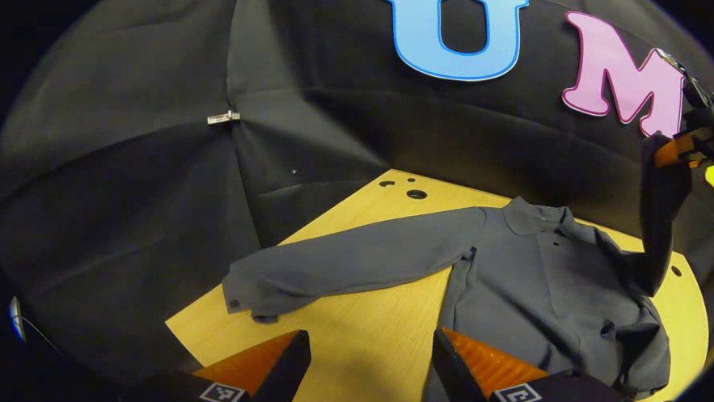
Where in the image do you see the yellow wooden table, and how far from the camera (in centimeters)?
(373, 342), 27.8 centimeters

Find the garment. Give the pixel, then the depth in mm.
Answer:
[534, 277], 350 mm

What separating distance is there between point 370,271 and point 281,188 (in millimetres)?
506

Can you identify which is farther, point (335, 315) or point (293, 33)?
point (293, 33)

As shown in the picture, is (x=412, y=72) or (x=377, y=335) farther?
(x=412, y=72)

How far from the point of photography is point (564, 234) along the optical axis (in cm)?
46.2

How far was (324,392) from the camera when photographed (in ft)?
0.693

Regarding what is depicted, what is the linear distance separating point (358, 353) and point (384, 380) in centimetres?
5.3

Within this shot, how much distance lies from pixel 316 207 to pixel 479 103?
1.960ft

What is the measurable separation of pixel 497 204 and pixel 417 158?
0.269m

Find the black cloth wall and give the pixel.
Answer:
(138, 165)

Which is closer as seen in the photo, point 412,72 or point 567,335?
point 567,335

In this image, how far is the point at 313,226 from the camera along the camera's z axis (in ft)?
1.796

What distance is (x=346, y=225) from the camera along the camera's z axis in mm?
546

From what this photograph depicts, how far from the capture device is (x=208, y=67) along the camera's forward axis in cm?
56.9

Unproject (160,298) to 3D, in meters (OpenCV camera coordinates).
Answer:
(-0.594, 0.308, 0.554)

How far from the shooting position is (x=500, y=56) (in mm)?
412

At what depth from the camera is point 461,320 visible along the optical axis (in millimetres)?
289

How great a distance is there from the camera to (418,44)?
48.8 centimetres

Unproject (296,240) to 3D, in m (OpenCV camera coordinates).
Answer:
(-0.122, 0.088, 0.500)
